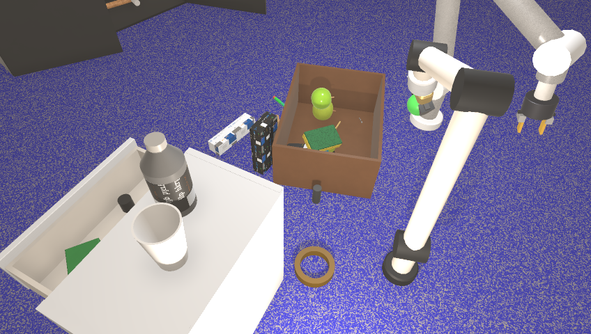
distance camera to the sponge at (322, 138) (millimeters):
1134
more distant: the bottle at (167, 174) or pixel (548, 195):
pixel (548, 195)
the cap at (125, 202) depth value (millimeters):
778
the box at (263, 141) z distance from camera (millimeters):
1102
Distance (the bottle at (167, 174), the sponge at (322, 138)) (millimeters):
631
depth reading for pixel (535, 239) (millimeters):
1082
